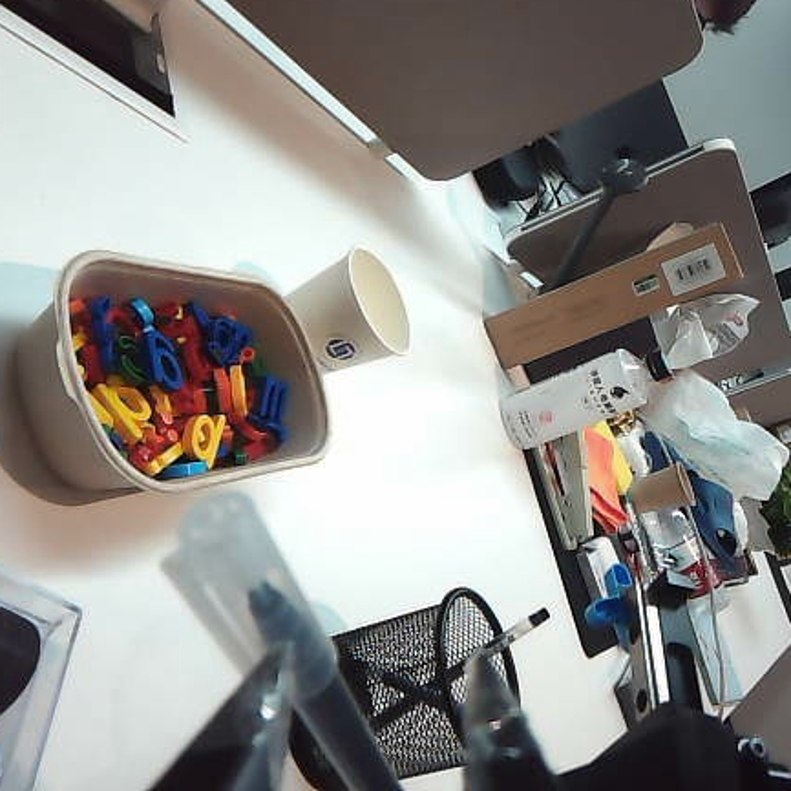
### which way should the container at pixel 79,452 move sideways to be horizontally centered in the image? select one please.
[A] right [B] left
A

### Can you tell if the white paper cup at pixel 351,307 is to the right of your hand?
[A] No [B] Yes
A

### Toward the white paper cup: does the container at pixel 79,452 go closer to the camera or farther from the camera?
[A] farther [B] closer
A

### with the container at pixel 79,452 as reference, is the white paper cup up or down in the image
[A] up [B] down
A

